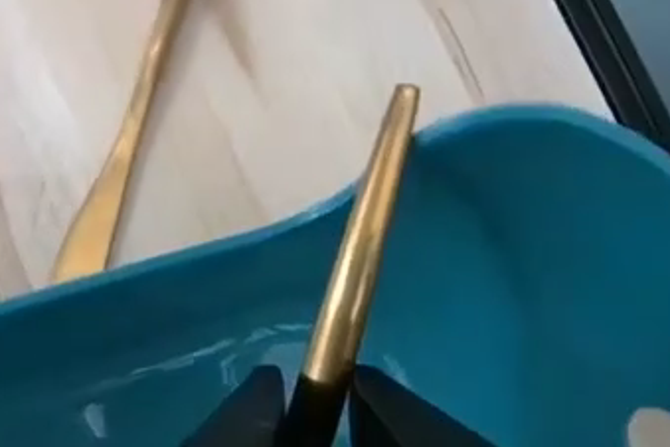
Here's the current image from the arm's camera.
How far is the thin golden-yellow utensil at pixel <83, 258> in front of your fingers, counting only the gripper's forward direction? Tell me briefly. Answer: 10 cm from the fingertips.
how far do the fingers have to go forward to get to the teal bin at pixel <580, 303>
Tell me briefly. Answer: Around 7 cm forward.
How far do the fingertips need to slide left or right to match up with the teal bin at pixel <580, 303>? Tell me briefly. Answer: Looks like 8 cm to the right.
